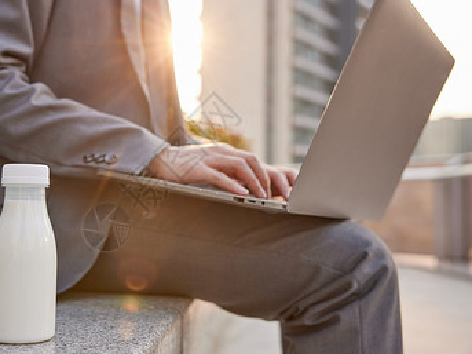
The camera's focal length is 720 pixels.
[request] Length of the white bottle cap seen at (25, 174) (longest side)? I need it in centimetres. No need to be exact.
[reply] 4cm.
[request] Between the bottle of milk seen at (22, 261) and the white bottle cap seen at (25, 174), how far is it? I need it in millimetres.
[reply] 76mm.
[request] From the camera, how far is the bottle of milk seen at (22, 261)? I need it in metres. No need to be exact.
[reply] 0.63m.
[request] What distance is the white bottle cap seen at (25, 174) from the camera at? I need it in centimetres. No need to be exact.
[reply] 63cm.
